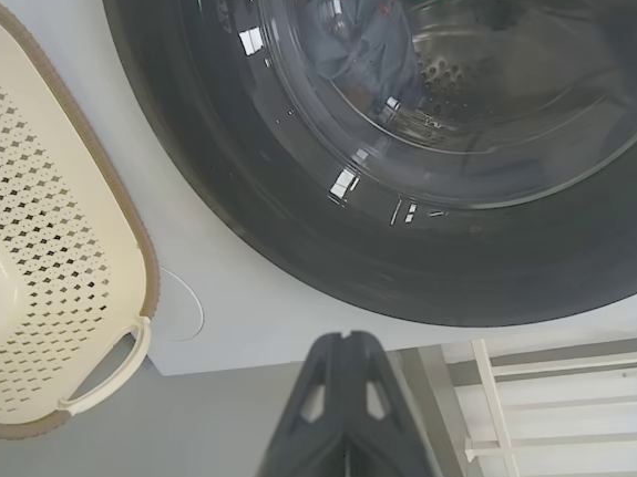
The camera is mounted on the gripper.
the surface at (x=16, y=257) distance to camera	52.2 cm
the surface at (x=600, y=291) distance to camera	37.8 cm
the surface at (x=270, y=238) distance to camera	44.5 cm
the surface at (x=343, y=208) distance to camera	43.2 cm
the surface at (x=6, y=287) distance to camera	52.2 cm
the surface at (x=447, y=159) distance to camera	43.6 cm
